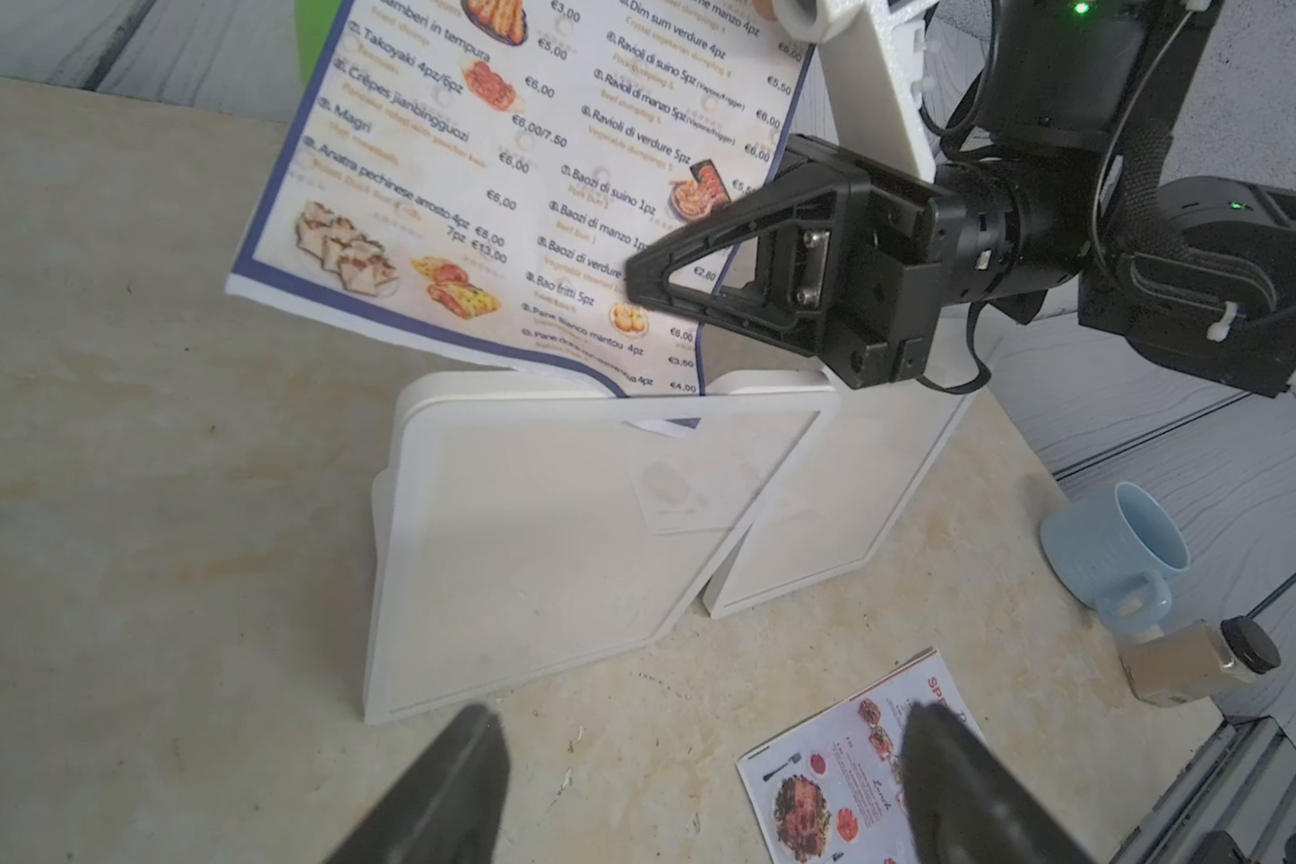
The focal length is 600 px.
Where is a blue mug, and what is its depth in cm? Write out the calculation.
Pixel: (1111, 539)
Opposite edges: (1068, 588), (1178, 529)
Span in the image = √((1178 - 1068)² + (588 - 529)²) = 125 px
True span ≈ 12.2 cm
Depth = focal length × true span / span in the image = 600 × 12.2 / 125 = 58.6 cm
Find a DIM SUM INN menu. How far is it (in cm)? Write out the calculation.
Pixel: (556, 83)
Opposite edges: (344, 4), (779, 149)
Span in the image = √((779 - 344)² + (149 - 4)²) = 459 px
True span ≈ 13.6 cm
Depth = focal length × true span / span in the image = 600 × 13.6 / 459 = 17.8 cm
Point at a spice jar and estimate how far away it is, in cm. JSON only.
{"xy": [1201, 661], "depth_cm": 50.7}
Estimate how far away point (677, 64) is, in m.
0.195
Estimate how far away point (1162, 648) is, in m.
0.535
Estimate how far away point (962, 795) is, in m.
0.073
